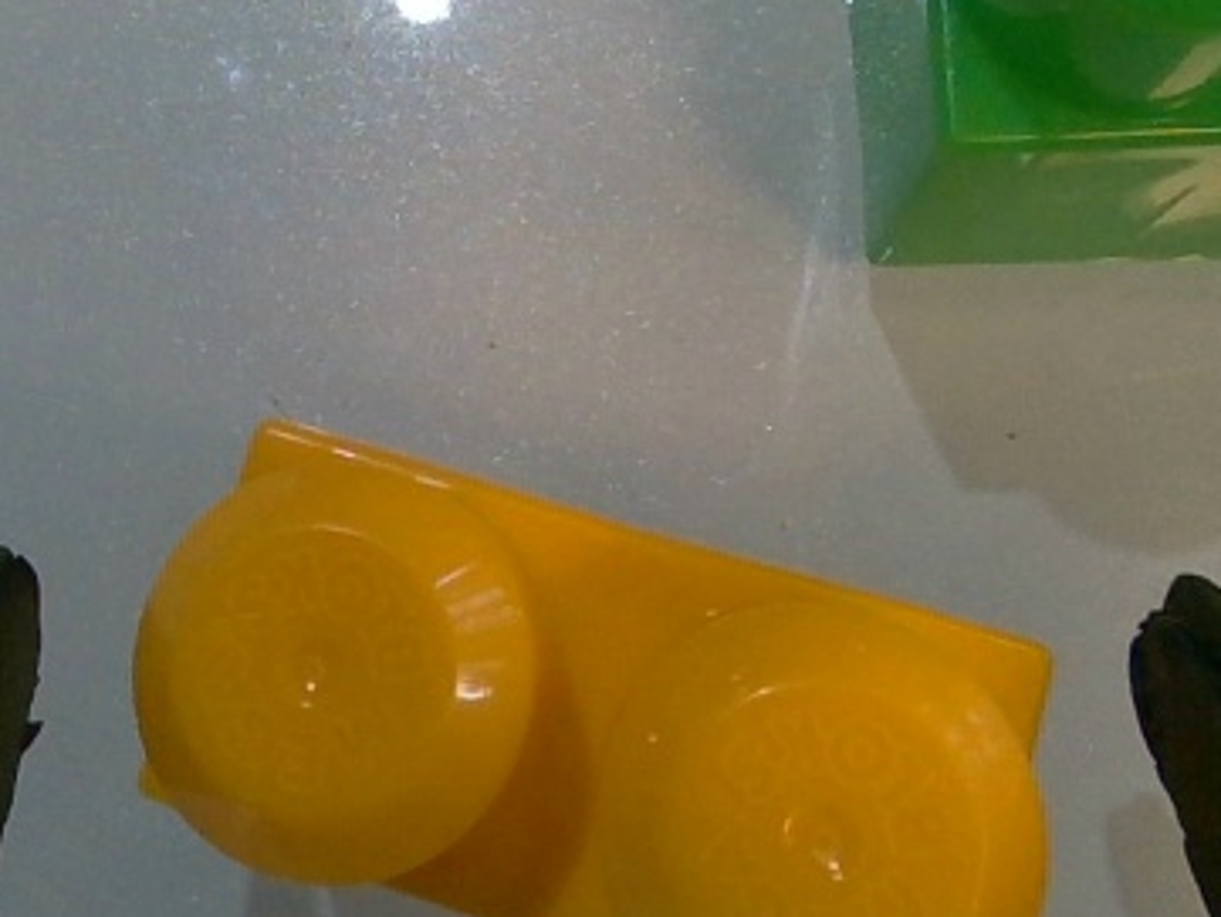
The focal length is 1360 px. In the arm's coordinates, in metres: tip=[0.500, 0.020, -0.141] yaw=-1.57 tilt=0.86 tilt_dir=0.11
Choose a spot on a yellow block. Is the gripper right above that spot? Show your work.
Yellow block: at (549, 729)
Going straight down, the gripper lands at: (578, 607)
Gap right in the picture ≈ -0.002 m
Gap up in the picture ≈ -0.009 m
Picture right, in the arm's axes = (cos(yaw), sin(yaw)) = (cos(-1.57), sin(-1.57)) = (0.001, -1.000)
Picture up, in the arm's axes = (-sin(yaw), cos(yaw)) = (1.000, 0.001)
Move = gap right × picture right + gap up × picture up = -0.002 × (0.001, -1.000) + (-0.009) × (1.000, 0.001) = (-0.009, 0.002) m
Target = tip + move = (0.500, 0.020) + (-0.009, 0.002) = (0.491, 0.022) m
Length of the move = √((-0.009)² + 0.002²) = 0.009 m
Lined up (within 0.02 m)? 0.009 < 0.02, so yes
